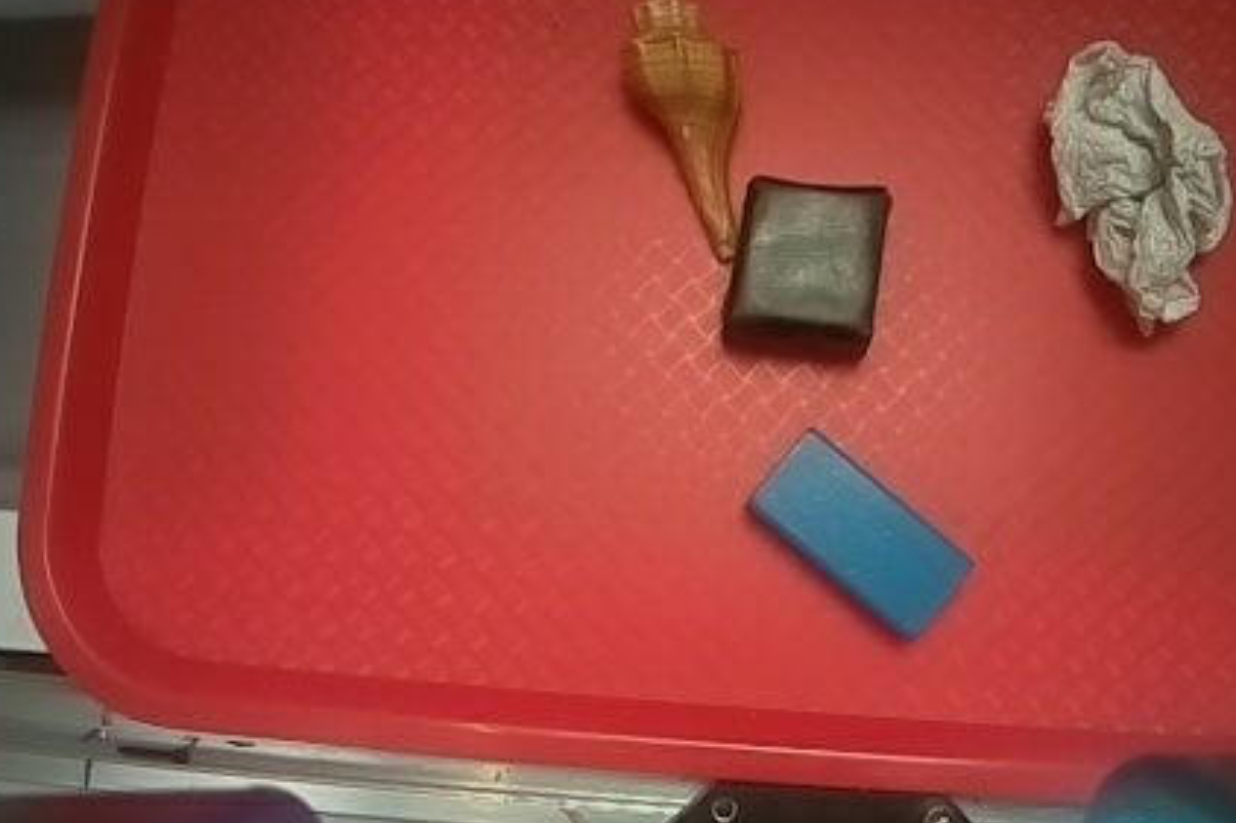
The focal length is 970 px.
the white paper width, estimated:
1.7 in
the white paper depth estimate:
10.8 in
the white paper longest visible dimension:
2.6 in
